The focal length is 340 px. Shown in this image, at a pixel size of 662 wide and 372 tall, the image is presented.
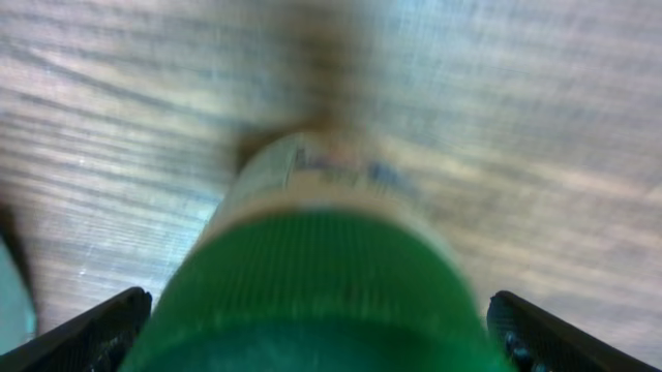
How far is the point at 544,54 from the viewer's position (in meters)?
0.106

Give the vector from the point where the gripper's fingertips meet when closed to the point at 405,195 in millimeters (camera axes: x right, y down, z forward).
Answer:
(29, -31, 31)

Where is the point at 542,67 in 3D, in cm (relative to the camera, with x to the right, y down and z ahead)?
(7.0, -3.8, 10.8)

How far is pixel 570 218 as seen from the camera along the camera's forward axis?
130 millimetres

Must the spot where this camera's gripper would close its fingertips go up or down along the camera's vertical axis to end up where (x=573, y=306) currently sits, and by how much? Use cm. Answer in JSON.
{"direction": "down", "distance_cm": 1.9}

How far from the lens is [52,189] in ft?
0.407

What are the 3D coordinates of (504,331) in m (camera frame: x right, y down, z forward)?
(0.046, 0.038, 0.086)

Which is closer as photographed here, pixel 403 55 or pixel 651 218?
pixel 403 55

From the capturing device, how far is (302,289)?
0.187ft

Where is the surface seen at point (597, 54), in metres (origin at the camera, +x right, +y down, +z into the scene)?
(0.086, -0.042, 0.106)

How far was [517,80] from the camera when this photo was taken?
0.109 meters

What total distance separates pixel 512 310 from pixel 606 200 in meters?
0.078

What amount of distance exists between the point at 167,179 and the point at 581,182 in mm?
154

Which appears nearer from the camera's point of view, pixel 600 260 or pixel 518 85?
pixel 518 85

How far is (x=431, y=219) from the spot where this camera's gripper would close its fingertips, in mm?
58

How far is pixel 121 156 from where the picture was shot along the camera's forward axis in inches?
4.69

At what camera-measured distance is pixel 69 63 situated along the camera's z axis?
0.107 m

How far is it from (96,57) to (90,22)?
1.0 centimetres

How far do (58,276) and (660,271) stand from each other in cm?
25.2

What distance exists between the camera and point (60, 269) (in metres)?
0.138

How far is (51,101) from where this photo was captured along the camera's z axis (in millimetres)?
111

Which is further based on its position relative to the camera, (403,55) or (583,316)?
(583,316)

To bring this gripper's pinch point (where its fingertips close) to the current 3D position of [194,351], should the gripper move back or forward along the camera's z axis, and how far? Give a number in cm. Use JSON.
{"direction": "back", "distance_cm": 4.2}

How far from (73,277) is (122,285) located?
20 mm

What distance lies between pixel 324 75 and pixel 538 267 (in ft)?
0.383
